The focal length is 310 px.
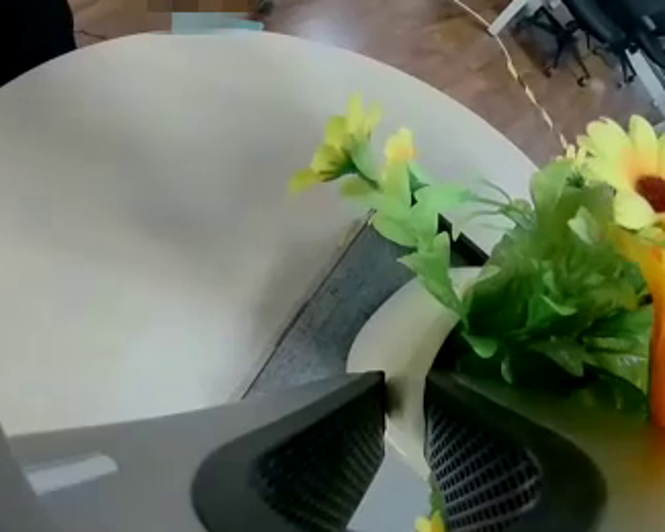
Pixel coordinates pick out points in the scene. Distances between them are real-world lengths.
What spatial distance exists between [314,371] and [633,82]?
11.689 ft

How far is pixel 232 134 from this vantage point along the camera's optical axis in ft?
0.788

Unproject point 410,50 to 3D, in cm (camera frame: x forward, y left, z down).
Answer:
(115.7, -31.3, -97.5)

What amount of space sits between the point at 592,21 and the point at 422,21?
988 millimetres

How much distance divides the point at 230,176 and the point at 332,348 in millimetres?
152

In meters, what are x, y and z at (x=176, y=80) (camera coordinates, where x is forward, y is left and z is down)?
(0.236, 0.143, -0.153)

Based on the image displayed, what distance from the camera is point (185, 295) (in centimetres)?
22.1

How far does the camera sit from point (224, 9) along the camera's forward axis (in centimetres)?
99.9

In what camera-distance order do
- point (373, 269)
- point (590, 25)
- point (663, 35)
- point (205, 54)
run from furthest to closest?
point (663, 35) → point (590, 25) → point (205, 54) → point (373, 269)

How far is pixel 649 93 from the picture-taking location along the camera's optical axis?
1.758 meters

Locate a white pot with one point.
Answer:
(387,367)

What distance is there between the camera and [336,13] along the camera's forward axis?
109.8cm

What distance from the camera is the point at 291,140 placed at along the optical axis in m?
0.248

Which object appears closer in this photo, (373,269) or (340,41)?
(373,269)

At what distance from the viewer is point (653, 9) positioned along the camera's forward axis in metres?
0.781

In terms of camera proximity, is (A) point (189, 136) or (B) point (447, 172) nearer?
(A) point (189, 136)

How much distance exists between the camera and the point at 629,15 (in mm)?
916

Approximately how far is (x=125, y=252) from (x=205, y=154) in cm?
9.4
